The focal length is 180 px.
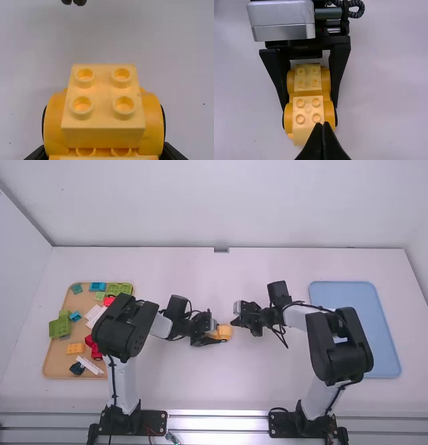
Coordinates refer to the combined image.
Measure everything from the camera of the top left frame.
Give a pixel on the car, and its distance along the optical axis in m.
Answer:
(103, 136), 0.066 m

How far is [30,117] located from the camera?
0.379 ft

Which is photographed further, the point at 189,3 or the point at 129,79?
the point at 189,3

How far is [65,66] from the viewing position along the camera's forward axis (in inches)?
5.66

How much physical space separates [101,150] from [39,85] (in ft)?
0.270

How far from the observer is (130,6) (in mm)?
198

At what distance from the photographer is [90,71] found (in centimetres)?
8.0

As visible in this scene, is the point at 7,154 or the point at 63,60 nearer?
the point at 7,154

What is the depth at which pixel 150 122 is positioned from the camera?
0.078m

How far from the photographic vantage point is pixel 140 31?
17.0 cm

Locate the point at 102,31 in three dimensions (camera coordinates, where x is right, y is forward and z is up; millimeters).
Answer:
(-5, 172, 47)

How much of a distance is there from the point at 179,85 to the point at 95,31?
0.301ft

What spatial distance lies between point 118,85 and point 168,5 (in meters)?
0.162

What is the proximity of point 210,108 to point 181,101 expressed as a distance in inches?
0.75

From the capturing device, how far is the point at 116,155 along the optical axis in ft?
0.227

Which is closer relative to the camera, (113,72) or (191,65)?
(113,72)

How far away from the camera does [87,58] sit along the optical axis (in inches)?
5.88

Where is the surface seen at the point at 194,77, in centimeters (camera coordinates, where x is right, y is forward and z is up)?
(6.7, 13.5, 0.2)
